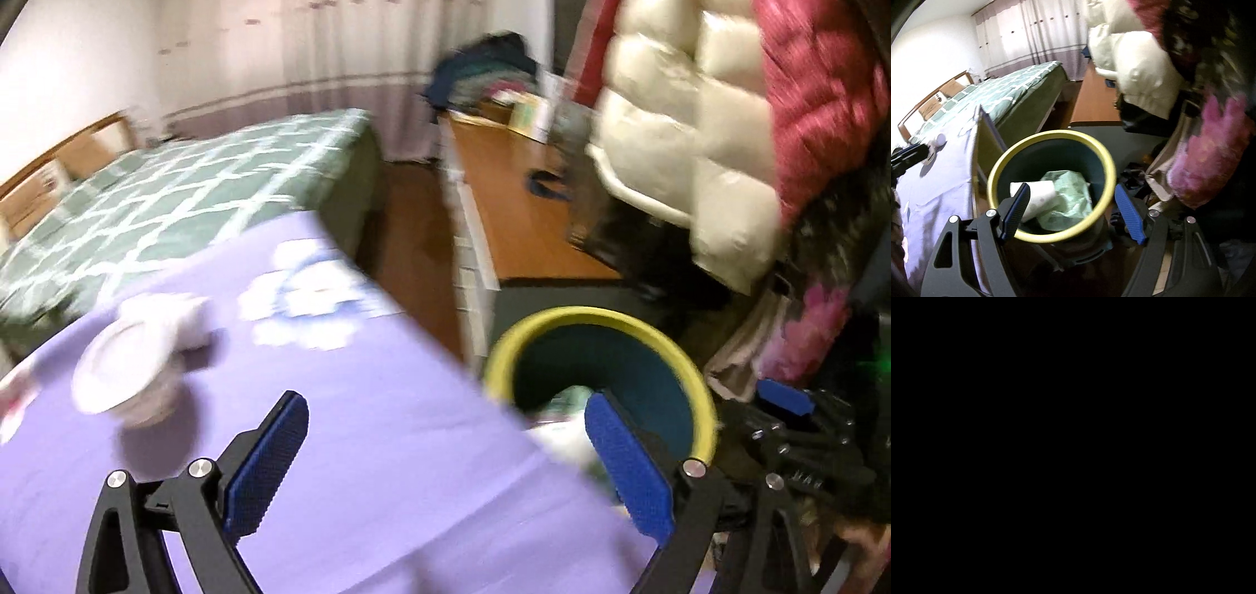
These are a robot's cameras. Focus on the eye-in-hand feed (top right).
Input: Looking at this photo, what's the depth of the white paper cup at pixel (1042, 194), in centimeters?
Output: 26.1 cm
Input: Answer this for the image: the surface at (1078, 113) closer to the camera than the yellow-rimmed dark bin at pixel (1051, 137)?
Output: No
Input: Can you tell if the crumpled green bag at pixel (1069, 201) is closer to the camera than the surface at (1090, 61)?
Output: Yes
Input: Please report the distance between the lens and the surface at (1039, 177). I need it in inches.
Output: 13.8 in
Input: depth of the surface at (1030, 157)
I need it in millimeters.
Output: 327 mm
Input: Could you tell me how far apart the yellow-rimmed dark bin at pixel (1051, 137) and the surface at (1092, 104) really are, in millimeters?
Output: 419 mm
